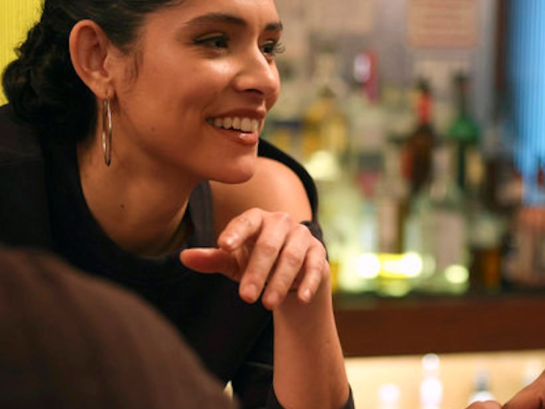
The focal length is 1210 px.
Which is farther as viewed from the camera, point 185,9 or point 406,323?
point 406,323

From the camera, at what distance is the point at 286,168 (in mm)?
1767

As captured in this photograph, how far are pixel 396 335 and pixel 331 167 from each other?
415mm

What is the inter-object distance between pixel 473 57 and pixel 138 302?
7.67ft

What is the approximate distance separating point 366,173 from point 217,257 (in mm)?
1380

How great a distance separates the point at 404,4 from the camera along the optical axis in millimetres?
2837

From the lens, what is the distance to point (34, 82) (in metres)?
1.67

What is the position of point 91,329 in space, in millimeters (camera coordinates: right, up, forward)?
(-90, -63, 614)

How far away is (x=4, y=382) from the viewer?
23.1 inches

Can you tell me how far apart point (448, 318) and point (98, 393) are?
1.96 meters

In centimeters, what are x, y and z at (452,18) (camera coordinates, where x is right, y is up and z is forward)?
(43, 44, 286)

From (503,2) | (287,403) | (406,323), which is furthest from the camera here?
(503,2)

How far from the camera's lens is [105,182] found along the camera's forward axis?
5.26 feet

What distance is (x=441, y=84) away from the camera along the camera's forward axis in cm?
286

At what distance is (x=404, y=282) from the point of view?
8.54ft

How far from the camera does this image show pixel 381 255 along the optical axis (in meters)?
2.62

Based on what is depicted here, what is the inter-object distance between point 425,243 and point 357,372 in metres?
0.35

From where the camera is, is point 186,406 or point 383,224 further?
point 383,224

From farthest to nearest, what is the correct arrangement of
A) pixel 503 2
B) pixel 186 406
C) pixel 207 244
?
pixel 503 2 → pixel 207 244 → pixel 186 406

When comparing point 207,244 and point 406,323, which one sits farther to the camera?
point 406,323

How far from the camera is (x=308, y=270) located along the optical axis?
4.35 ft

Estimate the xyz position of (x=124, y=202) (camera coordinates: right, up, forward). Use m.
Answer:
(-0.19, 0.00, 1.61)

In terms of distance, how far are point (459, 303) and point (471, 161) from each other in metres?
0.36
